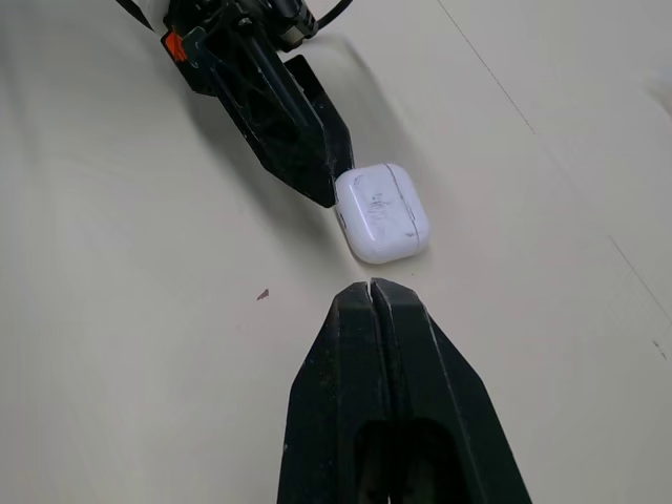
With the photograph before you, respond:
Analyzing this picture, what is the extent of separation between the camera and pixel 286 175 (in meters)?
0.17

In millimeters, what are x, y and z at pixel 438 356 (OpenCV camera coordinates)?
(17, 17, 68)

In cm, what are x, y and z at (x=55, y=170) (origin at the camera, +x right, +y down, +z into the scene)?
(-13.4, -4.0, 19.1)

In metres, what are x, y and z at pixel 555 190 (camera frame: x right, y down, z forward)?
(0.146, -0.043, 0.272)

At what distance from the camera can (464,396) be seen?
63 mm

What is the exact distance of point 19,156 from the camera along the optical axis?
7.48 inches

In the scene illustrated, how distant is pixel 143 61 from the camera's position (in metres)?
0.23

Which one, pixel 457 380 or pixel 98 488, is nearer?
pixel 457 380

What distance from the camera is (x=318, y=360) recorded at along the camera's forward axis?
68 mm

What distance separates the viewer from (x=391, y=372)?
0.07 meters

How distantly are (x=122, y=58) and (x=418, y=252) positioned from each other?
0.635 ft

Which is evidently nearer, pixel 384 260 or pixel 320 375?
pixel 320 375

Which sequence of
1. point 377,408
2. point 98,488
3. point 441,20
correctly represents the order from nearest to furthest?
point 377,408 → point 98,488 → point 441,20

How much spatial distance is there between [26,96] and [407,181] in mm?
198

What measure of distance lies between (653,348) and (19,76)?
379 millimetres

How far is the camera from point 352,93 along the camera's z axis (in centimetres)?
25.2

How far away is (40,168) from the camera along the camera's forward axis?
0.19 meters

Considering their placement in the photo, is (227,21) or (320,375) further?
(227,21)

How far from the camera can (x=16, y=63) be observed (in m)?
0.21

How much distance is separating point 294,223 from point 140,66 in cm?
12.5

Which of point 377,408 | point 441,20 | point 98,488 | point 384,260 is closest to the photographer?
point 377,408

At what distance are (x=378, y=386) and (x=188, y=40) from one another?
153 millimetres

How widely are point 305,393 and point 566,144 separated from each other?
0.30 m
